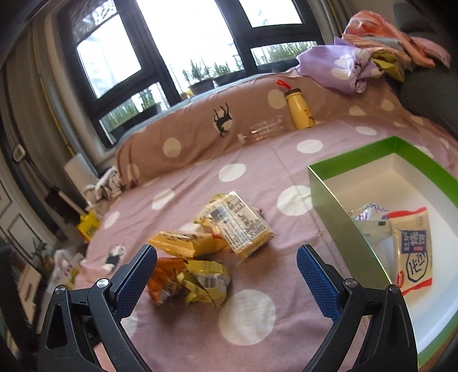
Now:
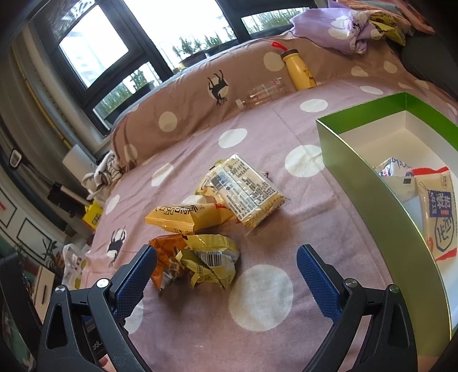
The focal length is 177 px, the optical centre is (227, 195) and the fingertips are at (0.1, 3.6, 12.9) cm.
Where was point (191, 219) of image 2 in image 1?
[192, 247]
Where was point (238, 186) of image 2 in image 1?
[234, 221]
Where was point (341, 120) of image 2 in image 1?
[331, 165]
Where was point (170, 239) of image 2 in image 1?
[170, 261]
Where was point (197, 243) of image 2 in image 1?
[195, 267]
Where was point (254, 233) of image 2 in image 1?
[245, 262]
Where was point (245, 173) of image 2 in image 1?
[241, 210]
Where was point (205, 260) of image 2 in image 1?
[202, 282]
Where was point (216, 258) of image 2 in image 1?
[211, 281]
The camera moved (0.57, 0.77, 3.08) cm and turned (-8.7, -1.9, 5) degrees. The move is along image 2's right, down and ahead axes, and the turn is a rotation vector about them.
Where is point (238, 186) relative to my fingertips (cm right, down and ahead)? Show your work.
In image 1: (234, 221)
Lens distortion: small
With the camera's turn undone = (234, 221) rotated by (8.7, 1.9, -5) degrees = (241, 193)
Parallax in y = 193 - 186 = 7 px, too small to triangulate
Depth: about 21.1 cm
Right of the camera = (x - centre x) * depth / focal length = (238 - 227) * 21.1 / 177 = 1.3 cm
Down from the camera = (y - centre y) * depth / focal length = (186 - 195) * 21.1 / 177 = -1.1 cm
From the fingertips = (right, down, depth) - fingertips = (1.3, -1.1, 21.1) - (0.1, 3.6, 12.9) = (1.2, -4.7, 8.2) cm
Between the fingers? no
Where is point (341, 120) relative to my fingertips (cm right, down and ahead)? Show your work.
In image 1: (331, 165)
Lens distortion: too large to triangulate
Depth: about 17.5 cm
Right of the camera: about 14.5 cm
Down from the camera: about -9.6 cm
From the fingertips = (right, down, depth) - fingertips = (14.5, -9.6, 17.5) - (0.1, 3.6, 12.9) = (14.4, -13.2, 4.6) cm
Between the fingers? no
